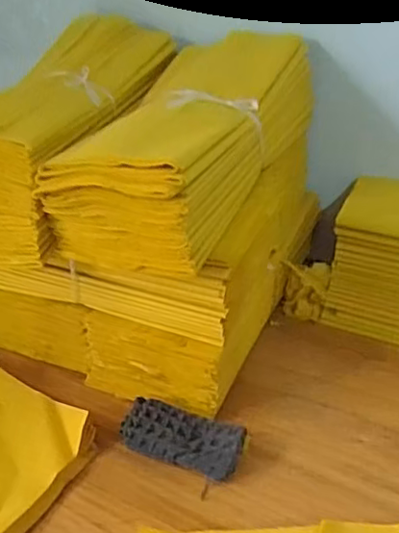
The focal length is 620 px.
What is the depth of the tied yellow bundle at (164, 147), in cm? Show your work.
Edges: (61, 254), (308, 50)
True span ≈ 31.1 cm
Apparent span = √((308 - 61)² + (254 - 50)²) = 320 px
Distance from the camera = focal length · true span / apparent span = 620 · 31.1 / 320 = 60.3 cm
